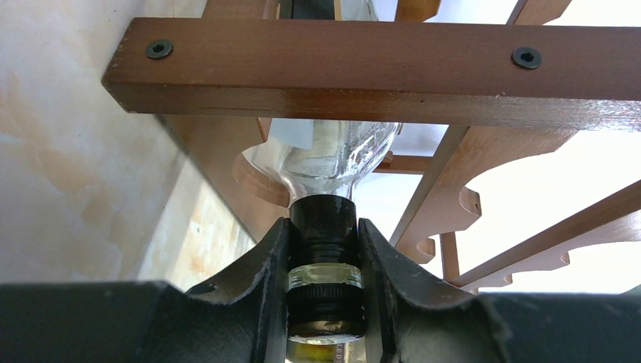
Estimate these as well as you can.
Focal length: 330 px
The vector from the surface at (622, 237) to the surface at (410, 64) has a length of 9.1 in.
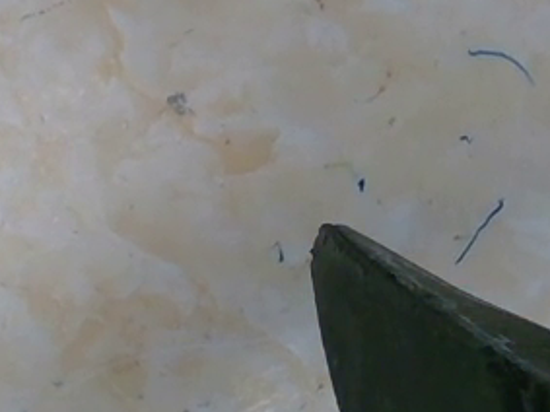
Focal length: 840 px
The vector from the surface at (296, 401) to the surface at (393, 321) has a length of 6.7 in.
